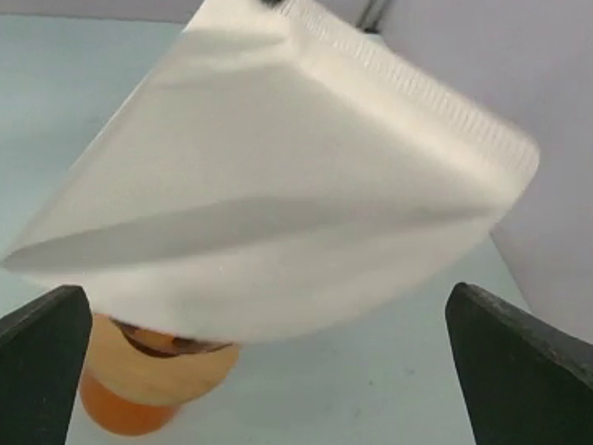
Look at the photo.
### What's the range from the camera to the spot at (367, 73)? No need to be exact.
17 cm.

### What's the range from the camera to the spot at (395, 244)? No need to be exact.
17 cm.

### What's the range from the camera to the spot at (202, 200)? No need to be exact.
18 cm.

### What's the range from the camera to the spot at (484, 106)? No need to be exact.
82 cm.

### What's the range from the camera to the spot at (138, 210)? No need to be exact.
18 cm.

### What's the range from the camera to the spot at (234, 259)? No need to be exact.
18 cm.

